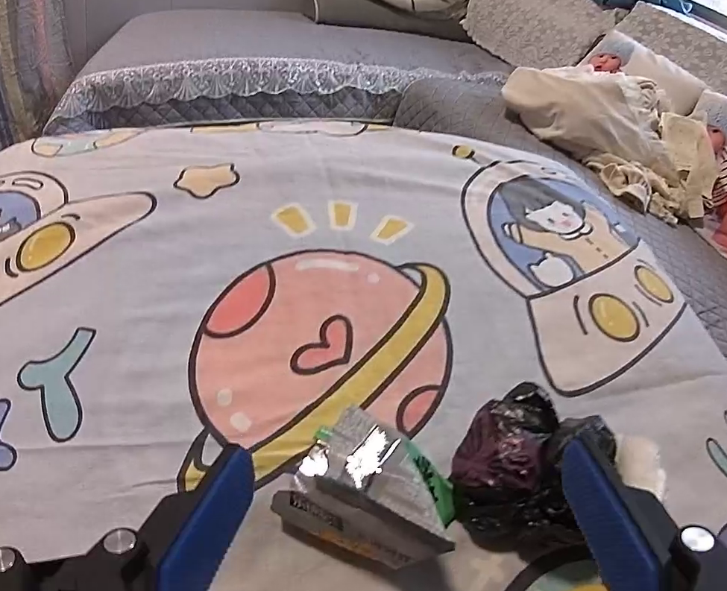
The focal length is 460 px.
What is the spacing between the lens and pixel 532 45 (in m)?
1.490

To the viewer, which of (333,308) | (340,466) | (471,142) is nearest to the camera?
(340,466)

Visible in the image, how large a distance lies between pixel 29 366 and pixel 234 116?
1056 mm

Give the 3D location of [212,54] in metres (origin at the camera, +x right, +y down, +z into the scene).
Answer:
(-0.432, -0.675, 1.107)

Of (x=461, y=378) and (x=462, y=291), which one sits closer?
(x=461, y=378)

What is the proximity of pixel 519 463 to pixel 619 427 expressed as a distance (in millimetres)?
111

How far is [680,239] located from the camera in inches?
29.73

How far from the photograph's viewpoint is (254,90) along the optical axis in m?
1.093

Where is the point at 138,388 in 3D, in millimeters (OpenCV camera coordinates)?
(-117, 46, 213)

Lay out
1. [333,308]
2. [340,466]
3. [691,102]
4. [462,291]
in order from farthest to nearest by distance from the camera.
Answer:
1. [691,102]
2. [462,291]
3. [333,308]
4. [340,466]

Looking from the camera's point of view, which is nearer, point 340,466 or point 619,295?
point 340,466

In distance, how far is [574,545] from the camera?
7.17 inches

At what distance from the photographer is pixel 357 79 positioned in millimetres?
1165

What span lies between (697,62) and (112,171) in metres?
1.448

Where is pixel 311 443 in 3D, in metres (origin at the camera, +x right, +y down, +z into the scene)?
(-0.026, 0.070, 0.209)

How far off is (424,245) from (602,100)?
776 mm

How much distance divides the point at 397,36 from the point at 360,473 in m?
1.834

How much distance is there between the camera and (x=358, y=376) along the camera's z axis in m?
0.243

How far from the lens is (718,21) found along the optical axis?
113.6cm

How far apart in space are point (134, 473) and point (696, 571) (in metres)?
0.210

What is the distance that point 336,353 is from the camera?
25.2 cm

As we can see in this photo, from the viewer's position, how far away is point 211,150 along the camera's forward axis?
0.389m

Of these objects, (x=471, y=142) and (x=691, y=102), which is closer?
(x=471, y=142)
